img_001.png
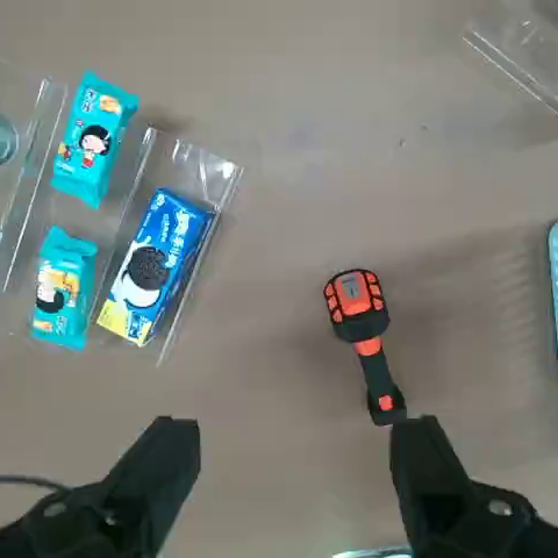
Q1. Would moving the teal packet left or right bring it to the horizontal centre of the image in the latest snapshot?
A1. right

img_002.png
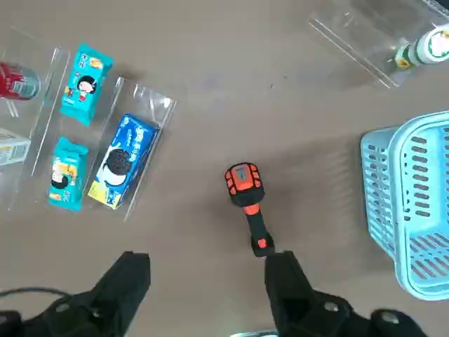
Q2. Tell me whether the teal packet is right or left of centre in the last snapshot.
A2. left

